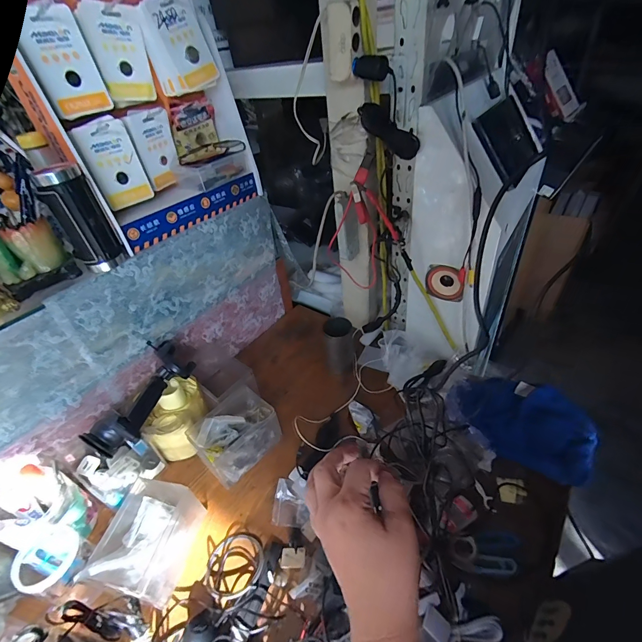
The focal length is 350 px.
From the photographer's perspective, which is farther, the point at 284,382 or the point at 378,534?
the point at 284,382

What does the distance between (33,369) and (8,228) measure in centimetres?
20.6

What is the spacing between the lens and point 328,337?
0.713 meters

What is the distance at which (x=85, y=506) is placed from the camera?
1.831 feet

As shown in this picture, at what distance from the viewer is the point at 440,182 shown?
0.548 m

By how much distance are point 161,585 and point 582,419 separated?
0.689 m

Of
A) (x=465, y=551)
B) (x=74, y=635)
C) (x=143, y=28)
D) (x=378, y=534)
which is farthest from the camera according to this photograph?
(x=143, y=28)

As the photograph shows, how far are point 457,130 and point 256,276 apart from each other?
1.662ft

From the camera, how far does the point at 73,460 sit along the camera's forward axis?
602mm

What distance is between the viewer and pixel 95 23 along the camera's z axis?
0.532 meters

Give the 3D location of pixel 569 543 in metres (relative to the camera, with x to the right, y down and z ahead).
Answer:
(0.772, 0.693, 1.074)

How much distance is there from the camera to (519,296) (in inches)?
69.02

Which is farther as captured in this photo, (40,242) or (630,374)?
(630,374)

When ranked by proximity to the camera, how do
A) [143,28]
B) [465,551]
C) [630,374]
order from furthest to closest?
[630,374] > [143,28] > [465,551]

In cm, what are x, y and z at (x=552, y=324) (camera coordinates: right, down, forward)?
(117.4, 2.0, 175.0)

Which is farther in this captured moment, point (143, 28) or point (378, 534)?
point (143, 28)

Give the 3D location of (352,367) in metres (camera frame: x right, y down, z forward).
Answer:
(0.068, 0.100, 0.751)

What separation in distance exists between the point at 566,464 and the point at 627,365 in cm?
151.1

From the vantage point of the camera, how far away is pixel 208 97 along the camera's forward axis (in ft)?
2.274

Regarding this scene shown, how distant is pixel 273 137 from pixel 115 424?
1.631 meters

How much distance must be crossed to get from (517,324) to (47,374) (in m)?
1.906

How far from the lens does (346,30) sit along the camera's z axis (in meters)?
0.487

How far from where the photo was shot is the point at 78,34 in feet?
1.646
